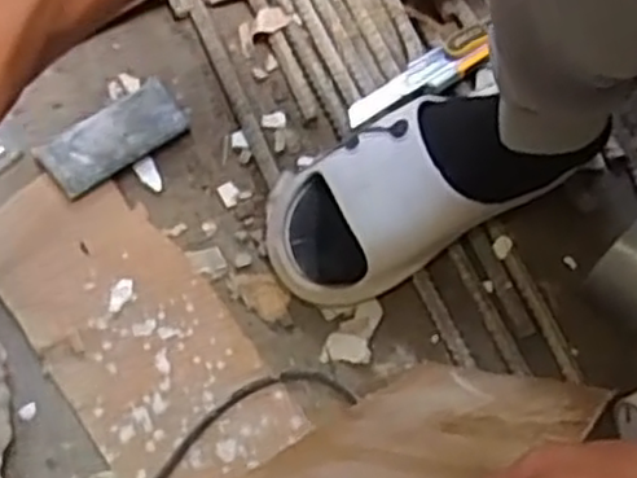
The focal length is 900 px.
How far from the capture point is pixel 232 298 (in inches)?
26.24

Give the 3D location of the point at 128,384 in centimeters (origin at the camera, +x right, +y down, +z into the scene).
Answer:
(-13.5, 10.4, 64.0)

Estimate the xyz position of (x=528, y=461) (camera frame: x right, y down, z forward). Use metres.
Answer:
(0.073, 0.077, 0.311)

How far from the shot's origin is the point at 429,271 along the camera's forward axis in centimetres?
66.9

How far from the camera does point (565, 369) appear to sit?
2.083ft

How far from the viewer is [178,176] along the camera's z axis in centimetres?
70.7

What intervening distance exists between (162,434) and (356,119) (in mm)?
283

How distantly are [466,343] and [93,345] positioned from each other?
270mm

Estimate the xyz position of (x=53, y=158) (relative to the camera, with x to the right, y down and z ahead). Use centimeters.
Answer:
(-20.5, -6.2, 69.5)

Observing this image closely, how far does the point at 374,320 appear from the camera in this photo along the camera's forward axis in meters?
0.660

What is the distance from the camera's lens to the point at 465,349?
650 mm

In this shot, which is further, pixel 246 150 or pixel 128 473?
pixel 246 150

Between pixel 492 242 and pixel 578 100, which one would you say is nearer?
pixel 578 100

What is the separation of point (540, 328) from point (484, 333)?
0.041m

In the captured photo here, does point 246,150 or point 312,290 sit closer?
point 312,290

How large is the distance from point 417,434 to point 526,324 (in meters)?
0.223

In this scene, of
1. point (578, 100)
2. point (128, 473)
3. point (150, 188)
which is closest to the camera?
point (578, 100)

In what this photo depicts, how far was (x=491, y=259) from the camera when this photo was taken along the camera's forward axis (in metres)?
0.674

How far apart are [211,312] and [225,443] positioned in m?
0.097

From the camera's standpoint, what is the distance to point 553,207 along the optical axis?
2.287 feet

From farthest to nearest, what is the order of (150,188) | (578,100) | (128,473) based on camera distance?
(150,188), (128,473), (578,100)

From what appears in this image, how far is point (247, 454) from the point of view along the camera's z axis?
0.624 metres

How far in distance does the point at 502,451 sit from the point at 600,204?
31.9 centimetres
